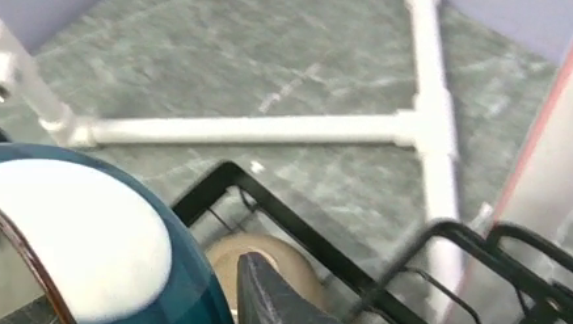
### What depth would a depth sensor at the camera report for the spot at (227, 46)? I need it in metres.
About 0.640m.

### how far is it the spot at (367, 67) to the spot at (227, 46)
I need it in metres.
About 0.155m.

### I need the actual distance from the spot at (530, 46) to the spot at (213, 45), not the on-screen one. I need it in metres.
About 0.322m.

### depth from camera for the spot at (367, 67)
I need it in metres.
About 0.606m.

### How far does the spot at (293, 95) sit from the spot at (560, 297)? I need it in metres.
About 0.399m.

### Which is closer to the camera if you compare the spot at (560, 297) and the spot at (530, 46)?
The spot at (560, 297).

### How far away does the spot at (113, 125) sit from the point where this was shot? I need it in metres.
About 0.574m.

